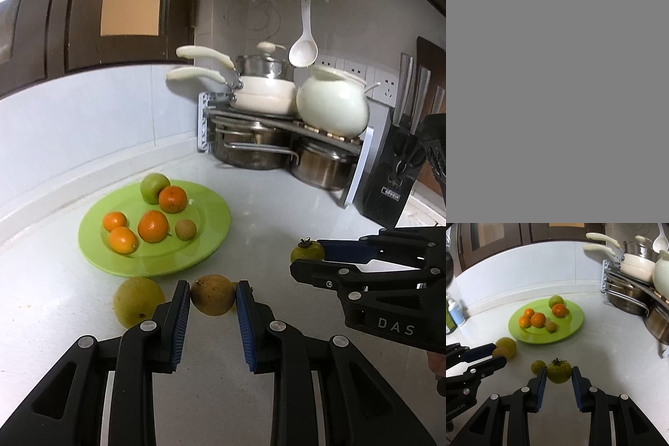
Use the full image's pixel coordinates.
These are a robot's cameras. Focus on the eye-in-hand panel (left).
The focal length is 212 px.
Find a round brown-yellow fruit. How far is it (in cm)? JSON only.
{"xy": [212, 294], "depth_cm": 11.6}
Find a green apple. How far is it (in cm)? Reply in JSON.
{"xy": [154, 188], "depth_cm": 31.5}
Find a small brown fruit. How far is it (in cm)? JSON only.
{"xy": [186, 229], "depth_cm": 26.4}
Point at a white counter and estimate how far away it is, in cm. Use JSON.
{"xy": [283, 220], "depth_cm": 32.7}
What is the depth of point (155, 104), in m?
0.40
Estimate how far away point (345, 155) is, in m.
0.35
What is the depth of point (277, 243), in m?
0.28
